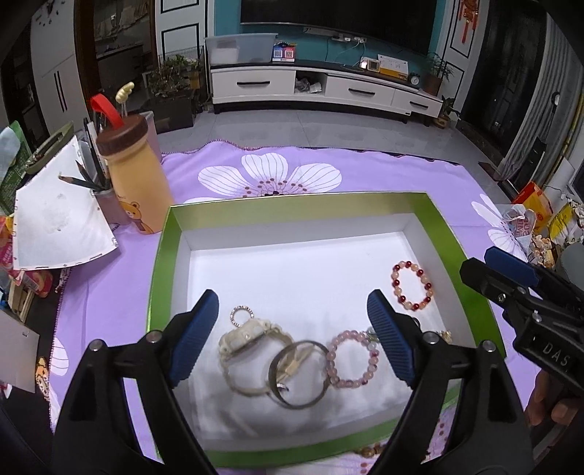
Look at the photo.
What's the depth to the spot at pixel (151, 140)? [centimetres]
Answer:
29.4 cm.
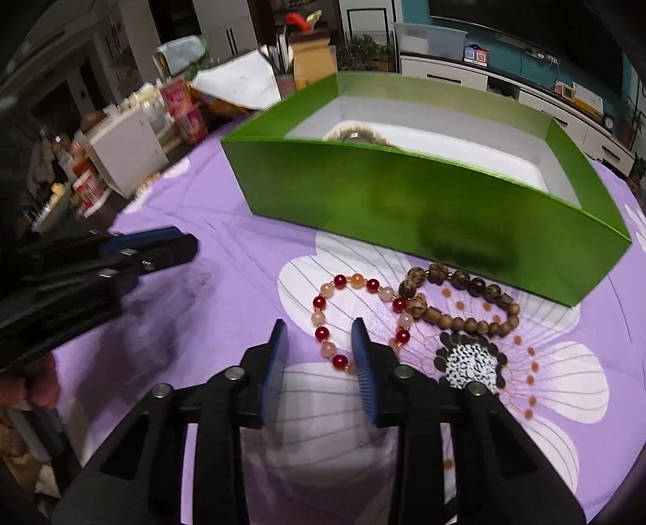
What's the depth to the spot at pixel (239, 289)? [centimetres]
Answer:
16.0 cm.
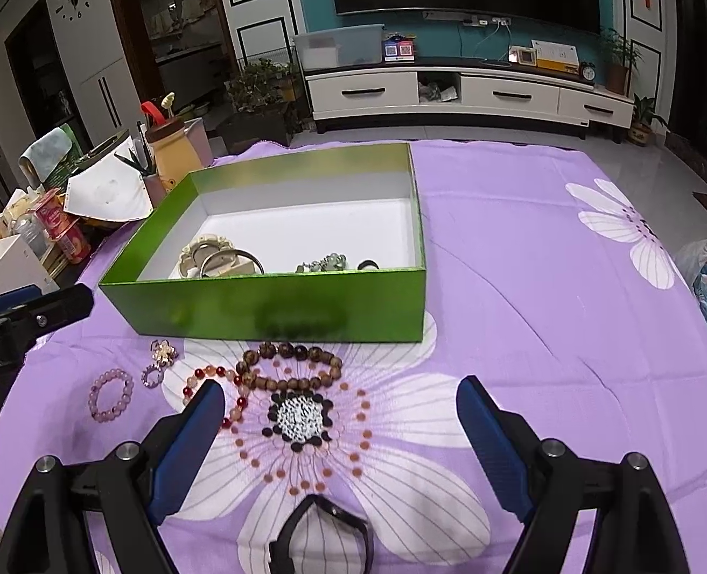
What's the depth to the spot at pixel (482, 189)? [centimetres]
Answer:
38.3 cm.
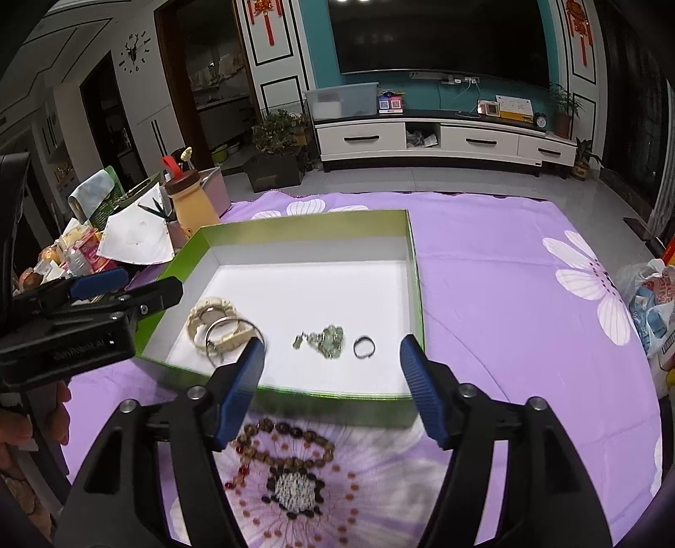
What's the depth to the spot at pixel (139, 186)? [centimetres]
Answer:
48.7 cm.
